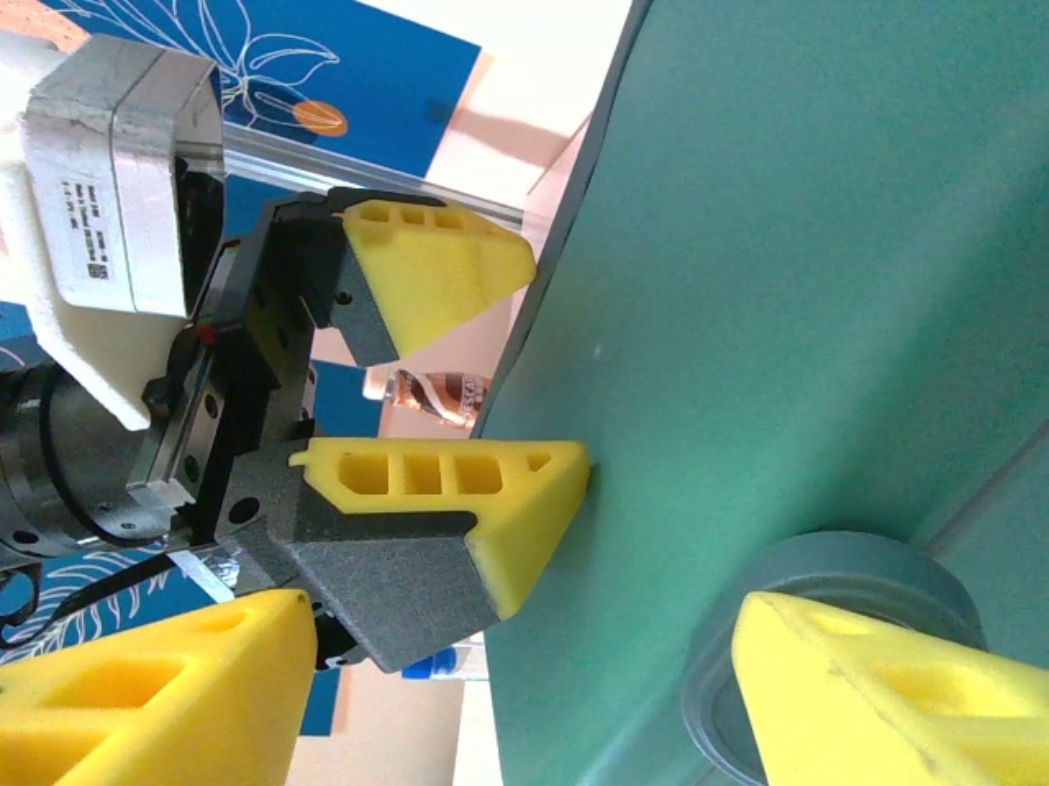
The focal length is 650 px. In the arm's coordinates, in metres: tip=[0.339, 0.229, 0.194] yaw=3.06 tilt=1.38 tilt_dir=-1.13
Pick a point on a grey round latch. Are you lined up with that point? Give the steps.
Grey round latch: at (864, 573)
Going straight down, the gripper lands at: (699, 638)
Gap right in the picture ≈ 0.028 m
Gap up in the picture ≈ 0.004 m
Picture right, in the arm's axes = (cos(yaw), sin(yaw)) = (cos(3.06), sin(3.06)) = (-0.997, 0.082)
Picture up, in the arm's axes = (-sin(yaw), cos(yaw)) = (-0.082, -0.997)
Move = gap right · picture right + gap up · picture up = 0.028 · (-0.997, 0.082) + 0.004 · (-0.082, -0.997) = (-0.028, -0.002) m
Target = tip + move = (0.339, 0.229) + (-0.028, -0.002) = (0.311, 0.227) m
Distance to move = √((-0.028)² + (-0.002)²) = 0.028 m
Lined up (within 0.02 m)? 0.028 ≥ 0.02, so no
